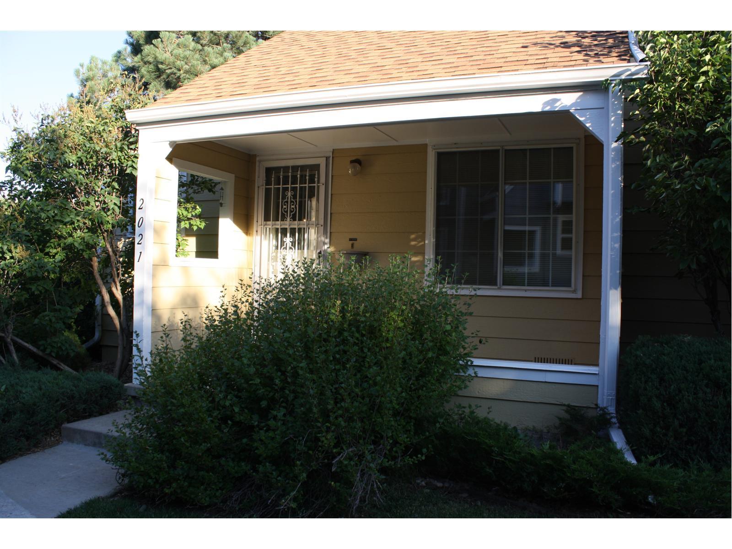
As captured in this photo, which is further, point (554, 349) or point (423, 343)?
point (554, 349)

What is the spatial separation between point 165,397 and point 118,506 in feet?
2.39

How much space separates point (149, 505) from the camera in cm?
347

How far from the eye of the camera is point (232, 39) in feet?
45.2

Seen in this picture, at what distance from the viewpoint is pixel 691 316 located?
5.38 metres

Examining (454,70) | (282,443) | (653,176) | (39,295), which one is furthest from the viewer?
(39,295)

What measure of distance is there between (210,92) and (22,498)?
4.08 metres

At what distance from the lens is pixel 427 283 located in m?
4.34

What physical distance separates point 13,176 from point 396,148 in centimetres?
421

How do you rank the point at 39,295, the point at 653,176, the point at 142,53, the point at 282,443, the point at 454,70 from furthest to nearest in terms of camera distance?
1. the point at 142,53
2. the point at 39,295
3. the point at 454,70
4. the point at 653,176
5. the point at 282,443

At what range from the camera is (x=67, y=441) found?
4703mm

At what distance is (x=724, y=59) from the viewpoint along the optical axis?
374 cm

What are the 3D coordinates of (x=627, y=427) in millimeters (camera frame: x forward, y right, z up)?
(3697, 1749, -1025)

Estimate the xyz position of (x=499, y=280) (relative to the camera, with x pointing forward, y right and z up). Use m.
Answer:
(5.94, 1.44, -0.06)

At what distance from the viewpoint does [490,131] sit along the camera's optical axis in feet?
19.1

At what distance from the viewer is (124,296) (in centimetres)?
662

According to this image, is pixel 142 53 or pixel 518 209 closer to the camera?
pixel 518 209

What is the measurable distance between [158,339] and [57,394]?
1097 millimetres

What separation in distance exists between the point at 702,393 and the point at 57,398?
4.93 meters

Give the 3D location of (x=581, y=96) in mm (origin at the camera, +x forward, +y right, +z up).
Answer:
(4301, 1672, 1384)

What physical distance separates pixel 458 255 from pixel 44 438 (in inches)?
171

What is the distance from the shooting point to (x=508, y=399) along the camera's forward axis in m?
4.45

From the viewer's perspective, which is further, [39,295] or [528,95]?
[39,295]
